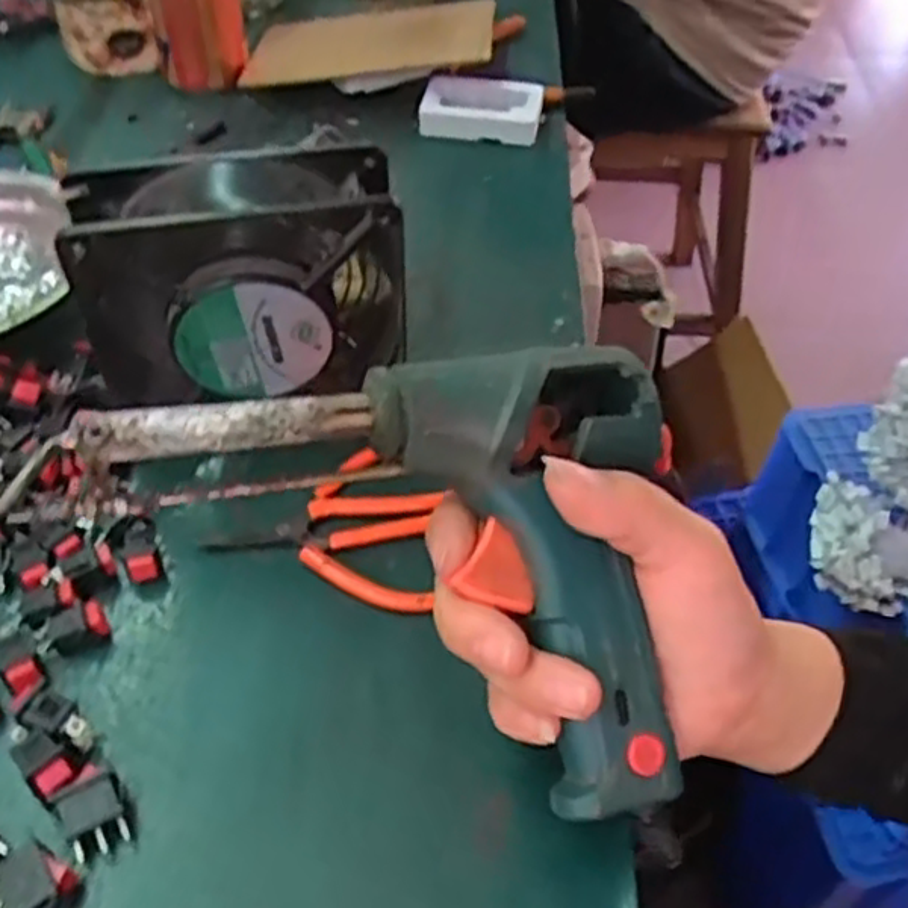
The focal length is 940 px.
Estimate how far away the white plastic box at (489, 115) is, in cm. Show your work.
Edges: (419, 103), (542, 115)
Physical size ≈ 7.5 cm
Size in the image = sqrt((542 - 419)^2 + (115 - 103)^2) = 124 px
Depth = focal length * physical size / size in the image = 940 * 7.5 / 124 = 56.9 cm
